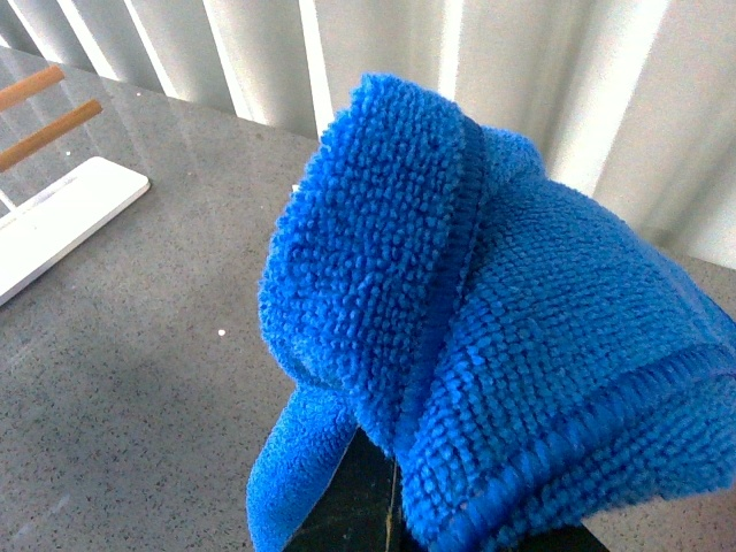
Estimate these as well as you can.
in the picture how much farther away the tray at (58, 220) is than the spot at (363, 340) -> roughly 48.1 centimeters
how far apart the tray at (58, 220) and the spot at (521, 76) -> roughly 54.8 centimeters
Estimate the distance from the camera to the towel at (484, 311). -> roughly 6.3 centimeters
